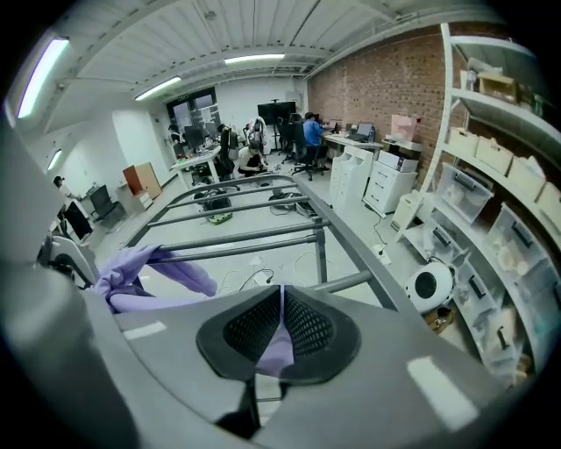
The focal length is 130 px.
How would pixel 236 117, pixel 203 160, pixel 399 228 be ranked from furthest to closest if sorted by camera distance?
pixel 236 117, pixel 203 160, pixel 399 228

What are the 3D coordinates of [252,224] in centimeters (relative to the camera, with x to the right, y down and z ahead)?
(-35.5, 3.7, 154.1)

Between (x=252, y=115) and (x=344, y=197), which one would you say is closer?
(x=344, y=197)

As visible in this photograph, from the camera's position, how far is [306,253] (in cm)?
117.4

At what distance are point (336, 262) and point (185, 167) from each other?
2091 millimetres

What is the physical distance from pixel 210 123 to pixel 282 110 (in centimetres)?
241.7

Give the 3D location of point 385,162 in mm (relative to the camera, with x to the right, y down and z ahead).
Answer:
(1200, -694, 1253)

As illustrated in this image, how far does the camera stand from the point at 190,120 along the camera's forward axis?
3375mm

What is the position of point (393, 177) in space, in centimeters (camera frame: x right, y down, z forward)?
(121.3, -48.7, 117.4)

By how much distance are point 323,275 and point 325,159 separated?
9.421 feet

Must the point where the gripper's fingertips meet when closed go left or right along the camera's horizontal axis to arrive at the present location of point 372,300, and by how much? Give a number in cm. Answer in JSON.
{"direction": "right", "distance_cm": 66.4}

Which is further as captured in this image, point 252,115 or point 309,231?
point 252,115

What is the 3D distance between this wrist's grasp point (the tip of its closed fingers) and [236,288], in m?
1.032

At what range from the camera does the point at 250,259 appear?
45.97 inches

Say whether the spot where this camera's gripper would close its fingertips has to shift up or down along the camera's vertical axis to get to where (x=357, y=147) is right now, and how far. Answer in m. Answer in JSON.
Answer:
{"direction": "up", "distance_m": 1.081}

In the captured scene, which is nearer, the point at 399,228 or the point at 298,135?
the point at 399,228

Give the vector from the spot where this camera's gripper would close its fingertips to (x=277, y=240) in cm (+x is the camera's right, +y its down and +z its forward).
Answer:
(-4.9, 13.8, 121.8)

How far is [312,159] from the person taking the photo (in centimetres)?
226.2

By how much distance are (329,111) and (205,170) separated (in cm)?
323.8

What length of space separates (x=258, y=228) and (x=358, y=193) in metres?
1.410

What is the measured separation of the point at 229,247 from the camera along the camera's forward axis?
4.132ft

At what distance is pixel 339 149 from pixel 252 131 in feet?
6.920

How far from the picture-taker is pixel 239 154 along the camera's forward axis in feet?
7.125

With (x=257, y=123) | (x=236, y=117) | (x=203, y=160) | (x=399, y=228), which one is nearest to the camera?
(x=399, y=228)

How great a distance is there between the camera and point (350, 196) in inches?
65.08

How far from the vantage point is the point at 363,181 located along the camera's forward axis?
1544 millimetres

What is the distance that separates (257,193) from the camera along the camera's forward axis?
2.145m
